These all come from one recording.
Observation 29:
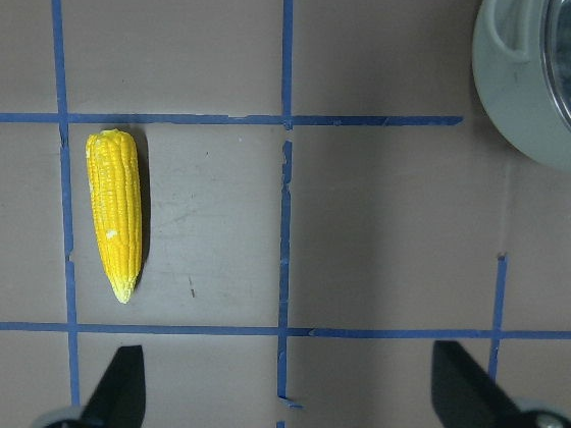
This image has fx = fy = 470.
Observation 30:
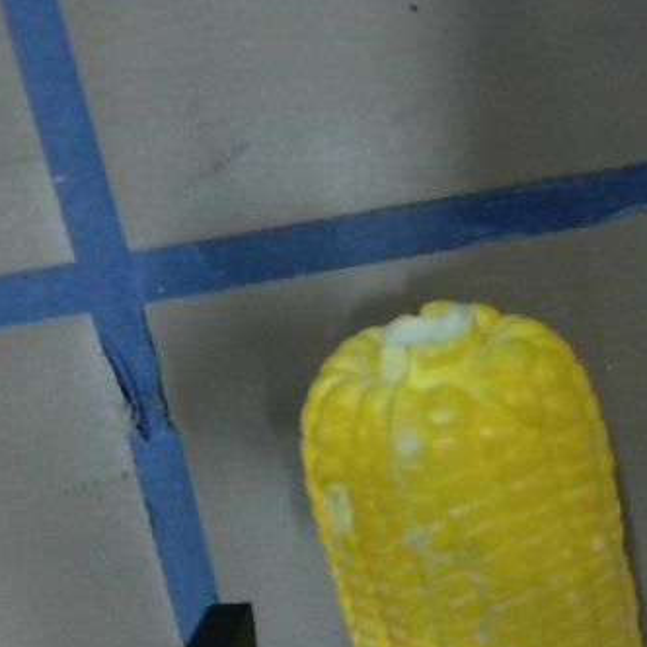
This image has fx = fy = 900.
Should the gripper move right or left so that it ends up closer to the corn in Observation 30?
left
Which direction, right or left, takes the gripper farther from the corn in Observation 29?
right
